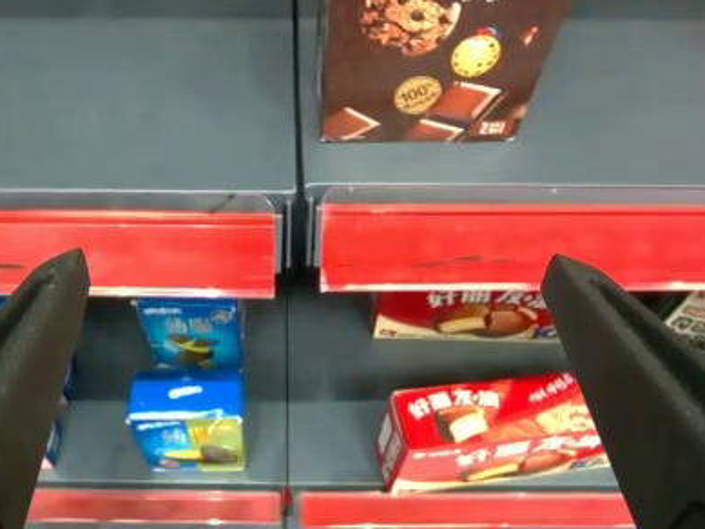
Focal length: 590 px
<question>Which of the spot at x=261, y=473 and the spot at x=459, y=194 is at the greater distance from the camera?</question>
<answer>The spot at x=261, y=473</answer>
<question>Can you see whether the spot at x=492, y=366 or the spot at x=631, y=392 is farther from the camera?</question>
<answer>The spot at x=492, y=366</answer>
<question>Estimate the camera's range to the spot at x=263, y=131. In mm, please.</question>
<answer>297 millimeters</answer>
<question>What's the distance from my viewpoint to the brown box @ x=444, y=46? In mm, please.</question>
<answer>250 millimeters</answer>
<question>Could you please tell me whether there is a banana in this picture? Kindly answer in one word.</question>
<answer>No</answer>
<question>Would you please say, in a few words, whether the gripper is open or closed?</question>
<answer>It is open.</answer>
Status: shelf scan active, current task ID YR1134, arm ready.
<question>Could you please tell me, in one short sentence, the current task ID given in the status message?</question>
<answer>The current task ID is YR1134.</answer>
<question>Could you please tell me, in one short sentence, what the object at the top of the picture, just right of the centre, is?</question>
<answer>It is a brown box with pictures of a cookie and chocolate on it.</answer>
